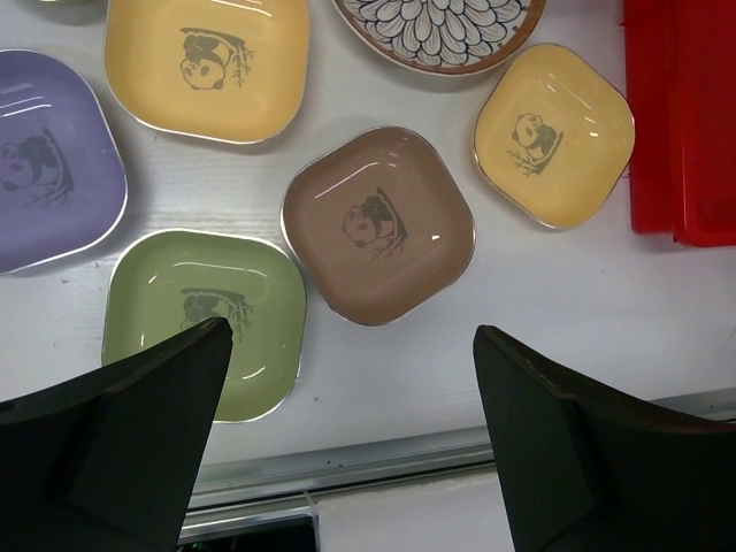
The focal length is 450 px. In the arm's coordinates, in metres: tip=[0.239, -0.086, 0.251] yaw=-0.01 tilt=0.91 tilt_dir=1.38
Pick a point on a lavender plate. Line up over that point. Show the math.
Lavender plate: at (62, 173)
Spot straight below the gripper: (299, 302)
Error right in the image ~ -0.180 m
Error up in the image ~ 0.097 m
Image right, in the arm's axes = (cos(yaw), sin(yaw)) = (cos(-0.01), sin(-0.01)) = (1.000, -0.010)
Image up, in the arm's axes = (-sin(yaw), cos(yaw)) = (0.010, 1.000)
Move = error right * image right + error up * image up = -0.180 * (1.000, -0.010) + 0.097 * (0.010, 1.000) = (-0.179, 0.099) m
Target = tip + move = (0.239, -0.086) + (-0.179, 0.099) = (0.060, 0.013) m
Length of the move = sqrt((-0.179)**2 + 0.099**2) = 0.205 m
Lined up to begin with (within 0.02 m)? 0.205 >= 0.02, so no
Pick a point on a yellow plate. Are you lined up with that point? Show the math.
Yellow plate: at (213, 69)
Spot straight below the gripper: (299, 302)
Error right in the image ~ -0.071 m
Error up in the image ~ 0.187 m
Image right, in the arm's axes = (cos(yaw), sin(yaw)) = (cos(-0.01), sin(-0.01)) = (1.000, -0.010)
Image up, in the arm's axes = (-sin(yaw), cos(yaw)) = (0.010, 1.000)
Move = error right * image right + error up * image up = -0.071 * (1.000, -0.010) + 0.187 * (0.010, 1.000) = (-0.069, 0.188) m
Target = tip + move = (0.239, -0.086) + (-0.069, 0.188) = (0.170, 0.102) m
Length of the move = sqrt((-0.069)**2 + 0.188**2) = 0.200 m
Lined up (within 0.02 m)? 0.200 >= 0.02, so no
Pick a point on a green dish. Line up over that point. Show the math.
Green dish: at (177, 278)
Spot straight below the gripper: (299, 302)
Error right in the image ~ -0.096 m
Error up in the image ~ 0.018 m
Image right, in the arm's axes = (cos(yaw), sin(yaw)) = (cos(-0.01), sin(-0.01)) = (1.000, -0.010)
Image up, in the arm's axes = (-sin(yaw), cos(yaw)) = (0.010, 1.000)
Move = error right * image right + error up * image up = -0.096 * (1.000, -0.010) + 0.018 * (0.010, 1.000) = (-0.096, 0.019) m
Target = tip + move = (0.239, -0.086) + (-0.096, 0.019) = (0.143, -0.067) m
Length of the move = sqrt((-0.096)**2 + 0.019**2) = 0.098 m
Lined up to begin with (within 0.02 m)? 0.098 >= 0.02, so no
